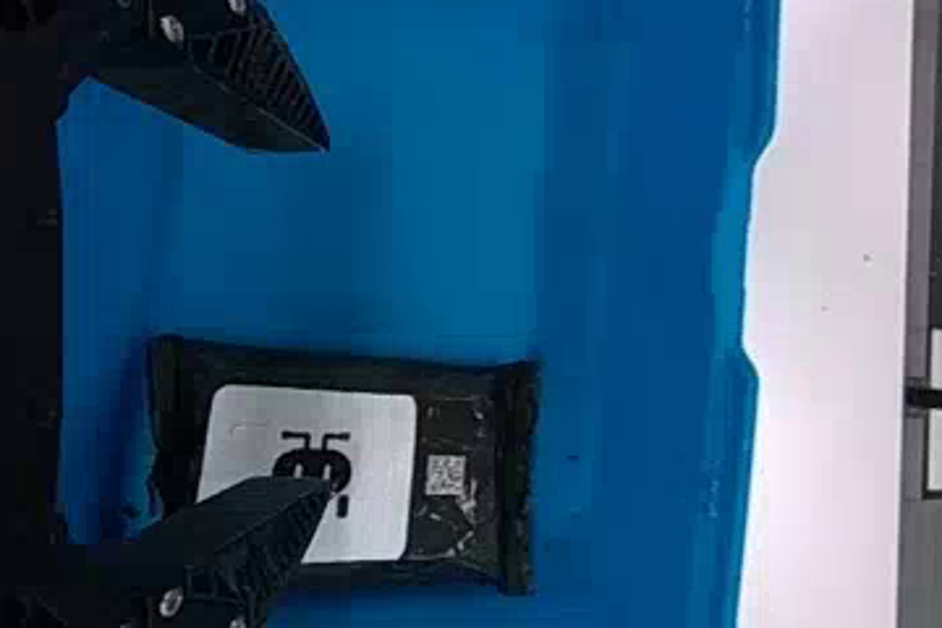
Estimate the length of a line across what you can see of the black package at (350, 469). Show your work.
Real size ≈ 12.9 cm
Opposite edges: (158, 455), (526, 482)
Apparent size = sqrt((526 - 158)^2 + (482 - 455)^2) = 369 px
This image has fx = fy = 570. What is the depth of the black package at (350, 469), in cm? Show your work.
Distance = focal length * real size / apparent size = 570 * 12.9 / 369 = 19.9 cm
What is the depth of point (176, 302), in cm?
20.4
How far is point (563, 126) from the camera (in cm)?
26.1
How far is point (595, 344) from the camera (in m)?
0.260
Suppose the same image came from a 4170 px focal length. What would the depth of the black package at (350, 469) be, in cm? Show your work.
Distance = focal length * real size / apparent size = 4170 * 12.9 / 369 = 145.8 cm
